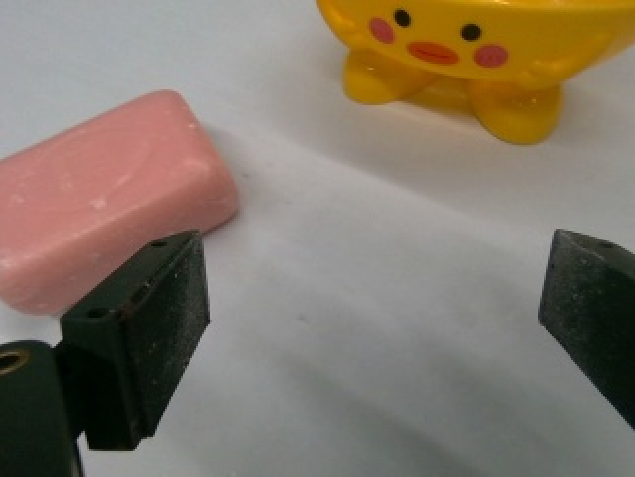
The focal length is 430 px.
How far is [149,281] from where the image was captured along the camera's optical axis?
0.075 meters

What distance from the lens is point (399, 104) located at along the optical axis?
177 mm

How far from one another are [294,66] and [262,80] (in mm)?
16

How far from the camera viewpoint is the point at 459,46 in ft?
0.412

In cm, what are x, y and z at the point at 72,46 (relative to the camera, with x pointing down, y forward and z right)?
(-9.9, 22.9, -12.7)

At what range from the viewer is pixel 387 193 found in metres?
0.155

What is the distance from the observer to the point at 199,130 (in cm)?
14.6

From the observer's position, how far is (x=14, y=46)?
0.772 feet

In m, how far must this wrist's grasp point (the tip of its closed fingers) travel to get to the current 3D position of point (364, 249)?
0.033

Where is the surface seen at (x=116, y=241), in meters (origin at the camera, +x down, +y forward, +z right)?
(0.001, 0.132, -0.060)

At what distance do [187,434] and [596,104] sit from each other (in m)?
0.187

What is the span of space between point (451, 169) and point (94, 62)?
0.599 ft

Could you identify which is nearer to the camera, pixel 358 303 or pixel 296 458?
pixel 296 458

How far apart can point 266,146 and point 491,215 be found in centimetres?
9.0

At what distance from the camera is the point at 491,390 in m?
0.117

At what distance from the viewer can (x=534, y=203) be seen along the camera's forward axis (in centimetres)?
14.5

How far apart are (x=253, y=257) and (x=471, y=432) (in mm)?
85

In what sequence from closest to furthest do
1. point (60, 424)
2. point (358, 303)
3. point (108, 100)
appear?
1. point (60, 424)
2. point (358, 303)
3. point (108, 100)

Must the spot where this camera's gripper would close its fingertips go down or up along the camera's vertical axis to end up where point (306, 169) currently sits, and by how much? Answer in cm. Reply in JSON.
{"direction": "up", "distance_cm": 3.3}

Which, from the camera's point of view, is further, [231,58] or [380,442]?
[231,58]

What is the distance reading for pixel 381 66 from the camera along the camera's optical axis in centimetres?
16.9

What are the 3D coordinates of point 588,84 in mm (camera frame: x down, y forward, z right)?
(-63, 171, 111)

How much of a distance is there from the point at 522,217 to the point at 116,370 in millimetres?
129

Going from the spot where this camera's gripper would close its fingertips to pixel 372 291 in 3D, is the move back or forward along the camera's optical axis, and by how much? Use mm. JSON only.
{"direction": "forward", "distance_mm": 25}

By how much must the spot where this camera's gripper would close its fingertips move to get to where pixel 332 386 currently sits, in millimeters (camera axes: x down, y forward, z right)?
(36, 11, -10)

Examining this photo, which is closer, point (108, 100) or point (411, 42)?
point (411, 42)

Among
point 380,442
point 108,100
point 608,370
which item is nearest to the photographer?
point 608,370
